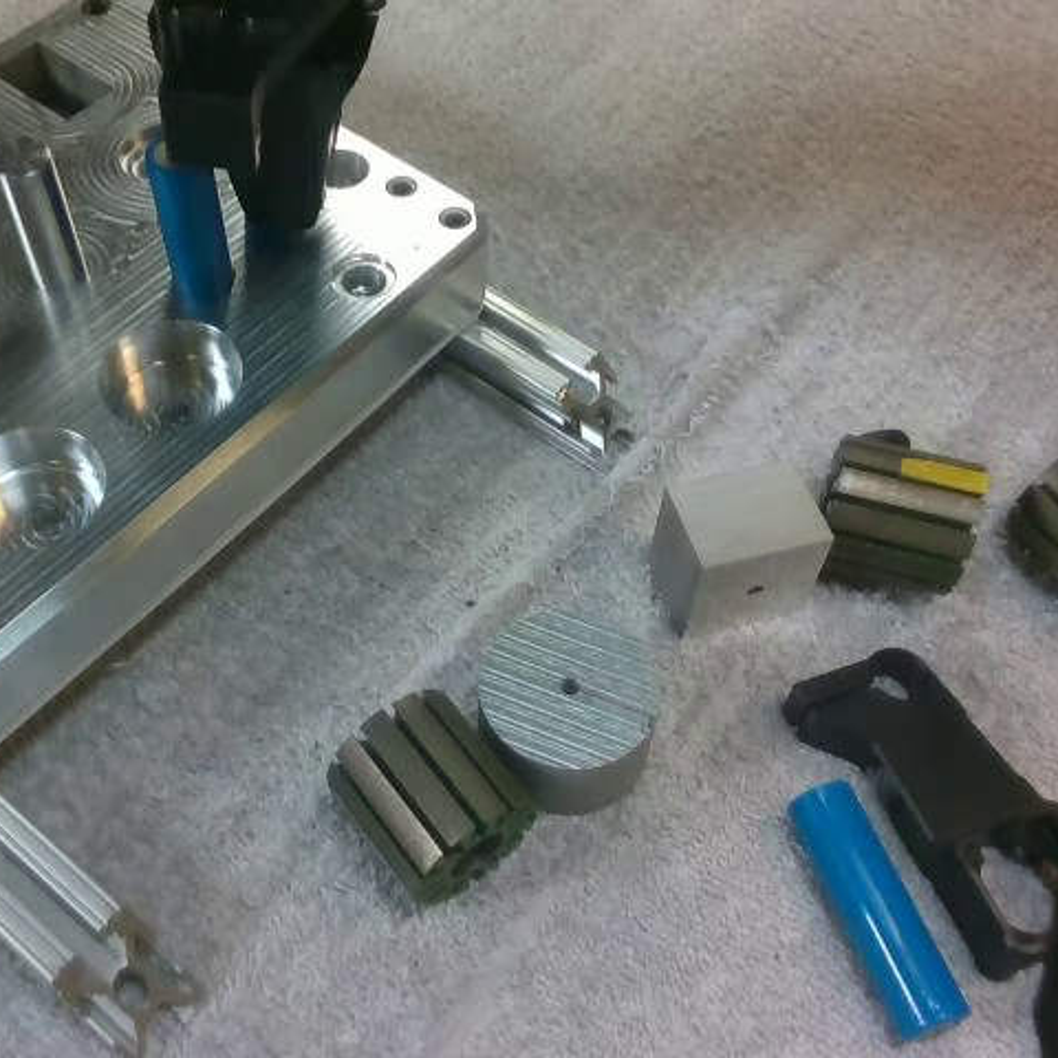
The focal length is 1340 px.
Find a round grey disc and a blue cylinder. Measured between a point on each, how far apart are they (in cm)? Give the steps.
Round grey disc: pixel (571, 704), depth ≈ 34.6 cm
Blue cylinder: pixel (880, 920), depth ≈ 33.1 cm
Offset across the image ≈ 9.0 cm
Depth offset = 34.6 - 33.1 = 1.5 cm
Distance = √(offset across the image² + depth offset²) = √(9.0² + 1.5²) = 9.1 cm
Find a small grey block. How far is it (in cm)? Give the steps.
Position in the image: (743, 538)
Opposite edges: (651, 563), (827, 528)
Span in the image = √((827 - 651)² + (563 - 528)²) = 179 px
Real span ≈ 5.1 cm
Distance from the camera = focal length · real span / span in the image = 1340 · 5.1 / 179 = 38.2 cm
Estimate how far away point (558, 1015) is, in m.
0.331
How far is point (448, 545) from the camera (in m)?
0.406
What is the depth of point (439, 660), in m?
0.384
